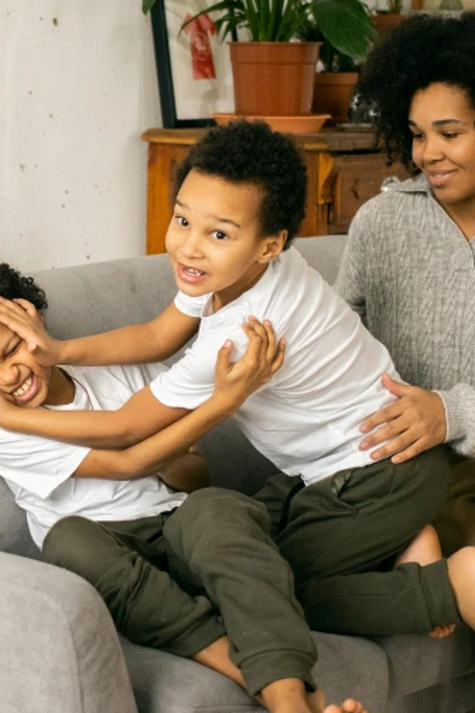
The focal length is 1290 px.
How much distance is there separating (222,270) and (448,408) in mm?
410

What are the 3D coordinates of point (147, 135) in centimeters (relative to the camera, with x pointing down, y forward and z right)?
(-60, 346, -24)

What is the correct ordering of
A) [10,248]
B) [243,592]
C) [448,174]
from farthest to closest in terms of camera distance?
1. [10,248]
2. [448,174]
3. [243,592]

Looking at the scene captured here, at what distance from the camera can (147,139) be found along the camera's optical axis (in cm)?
346

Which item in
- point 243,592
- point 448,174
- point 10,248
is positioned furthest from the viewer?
point 10,248

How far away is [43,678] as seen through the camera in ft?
4.65

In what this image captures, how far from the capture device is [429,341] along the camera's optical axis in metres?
2.13

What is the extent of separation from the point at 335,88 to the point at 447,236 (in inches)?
63.8

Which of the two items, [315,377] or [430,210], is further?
[430,210]

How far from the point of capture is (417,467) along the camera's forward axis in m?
1.83

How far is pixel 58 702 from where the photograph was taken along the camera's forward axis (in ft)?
4.65

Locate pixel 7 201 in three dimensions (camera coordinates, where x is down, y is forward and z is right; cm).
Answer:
(-39, 324, -58)

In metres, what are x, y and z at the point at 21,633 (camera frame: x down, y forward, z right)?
(0.30, 1.42, -0.23)

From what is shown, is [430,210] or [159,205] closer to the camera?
[430,210]

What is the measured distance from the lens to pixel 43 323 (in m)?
1.96

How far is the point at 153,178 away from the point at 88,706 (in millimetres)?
2271

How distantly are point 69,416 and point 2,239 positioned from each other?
1.53m

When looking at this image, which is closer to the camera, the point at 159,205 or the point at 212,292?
the point at 212,292

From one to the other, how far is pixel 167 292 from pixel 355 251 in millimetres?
337

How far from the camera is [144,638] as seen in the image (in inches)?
65.3

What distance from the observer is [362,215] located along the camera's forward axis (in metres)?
2.24

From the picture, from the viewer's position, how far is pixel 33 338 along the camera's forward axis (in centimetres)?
183

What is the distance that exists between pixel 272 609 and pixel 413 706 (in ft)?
1.51
